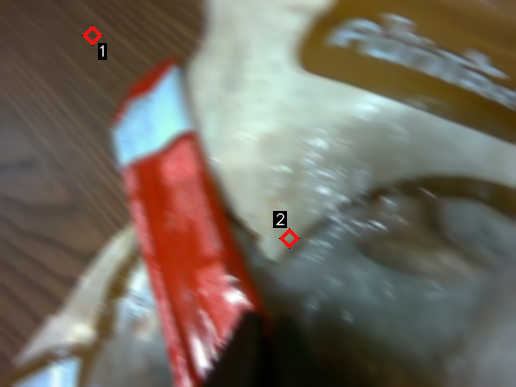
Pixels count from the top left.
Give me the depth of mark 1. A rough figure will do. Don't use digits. Sixteen centimetres.
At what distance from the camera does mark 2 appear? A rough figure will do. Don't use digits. Eleven centimetres.
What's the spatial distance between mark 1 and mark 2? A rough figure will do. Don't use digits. Twelve centimetres.
